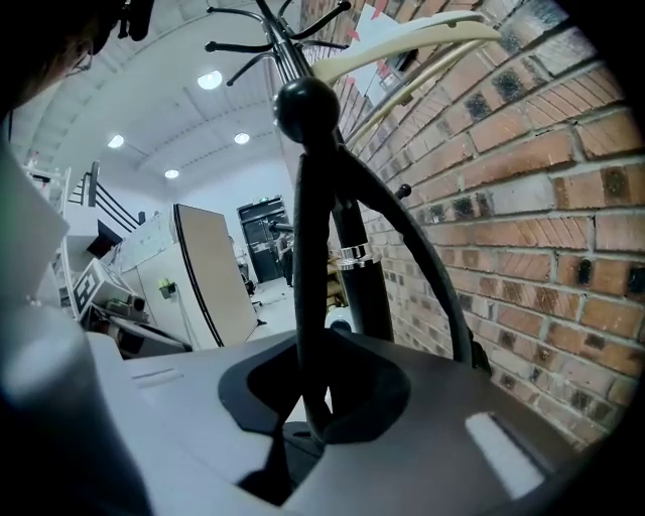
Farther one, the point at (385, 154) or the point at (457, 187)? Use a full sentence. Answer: Between the point at (385, 154) and the point at (457, 187), the greater distance from the camera belongs to the point at (385, 154).
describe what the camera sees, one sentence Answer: A fisheye view of a black coat rack with light-coloured hangers beside a brick wall, with a bright white room and a dark door behind it.
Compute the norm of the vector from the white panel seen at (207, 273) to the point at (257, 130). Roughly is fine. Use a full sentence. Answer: Between the white panel seen at (207, 273) and the point at (257, 130), the distance is 231 inches.
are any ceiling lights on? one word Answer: Yes
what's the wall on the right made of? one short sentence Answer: The wall on the right is made of brick.
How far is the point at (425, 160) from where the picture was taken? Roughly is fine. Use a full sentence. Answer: From the look of it, the point at (425, 160) is 12 inches from the camera.
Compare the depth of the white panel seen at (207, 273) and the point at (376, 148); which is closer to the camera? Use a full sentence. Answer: In this photo, of the white panel seen at (207, 273) and the point at (376, 148), the one closer to the camera is the point at (376, 148).
